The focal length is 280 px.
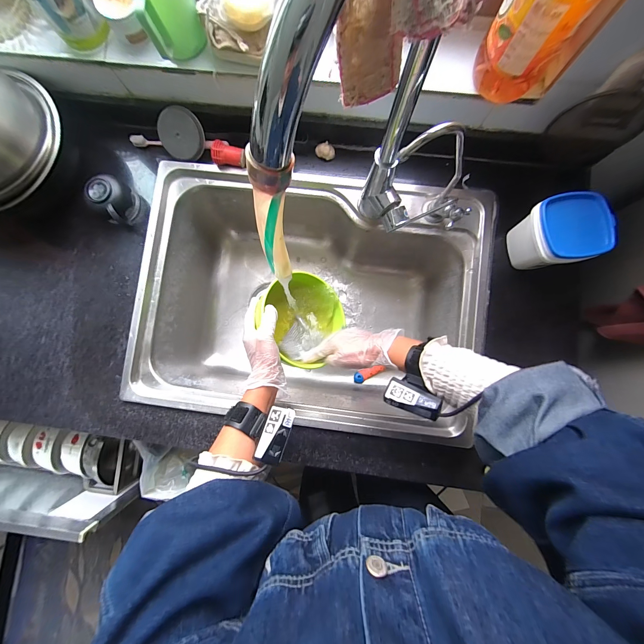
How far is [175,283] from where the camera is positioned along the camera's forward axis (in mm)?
561

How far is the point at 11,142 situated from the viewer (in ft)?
1.405

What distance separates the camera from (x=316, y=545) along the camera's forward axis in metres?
0.249

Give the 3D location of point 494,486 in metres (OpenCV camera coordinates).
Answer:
(0.169, 0.162, 0.277)

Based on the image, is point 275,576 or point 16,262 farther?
point 16,262

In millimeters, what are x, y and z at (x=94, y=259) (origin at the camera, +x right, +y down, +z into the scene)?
(-421, -116, 523)

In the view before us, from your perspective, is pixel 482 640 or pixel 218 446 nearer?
pixel 482 640

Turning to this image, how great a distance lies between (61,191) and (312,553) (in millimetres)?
666

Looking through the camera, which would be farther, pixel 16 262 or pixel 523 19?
pixel 16 262

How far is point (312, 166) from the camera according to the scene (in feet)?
1.709

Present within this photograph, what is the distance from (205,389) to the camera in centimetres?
53.2

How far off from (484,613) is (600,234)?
1.558 ft

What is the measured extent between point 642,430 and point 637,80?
402 millimetres

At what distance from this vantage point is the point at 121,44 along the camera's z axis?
0.425m

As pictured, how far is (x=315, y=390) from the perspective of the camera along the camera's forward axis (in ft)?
2.064

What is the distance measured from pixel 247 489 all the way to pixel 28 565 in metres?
1.753

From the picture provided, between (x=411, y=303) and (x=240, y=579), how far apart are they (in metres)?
0.584

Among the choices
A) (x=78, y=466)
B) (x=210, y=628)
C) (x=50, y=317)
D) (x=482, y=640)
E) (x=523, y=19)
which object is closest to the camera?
(x=482, y=640)

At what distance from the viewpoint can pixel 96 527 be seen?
1.920 feet

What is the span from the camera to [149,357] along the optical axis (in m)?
0.517

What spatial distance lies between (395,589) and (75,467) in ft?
2.712

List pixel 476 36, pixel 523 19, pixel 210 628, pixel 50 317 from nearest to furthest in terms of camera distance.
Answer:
1. pixel 210 628
2. pixel 523 19
3. pixel 476 36
4. pixel 50 317

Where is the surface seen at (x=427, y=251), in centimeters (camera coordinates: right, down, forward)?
(20.6, -13.7, 55.2)
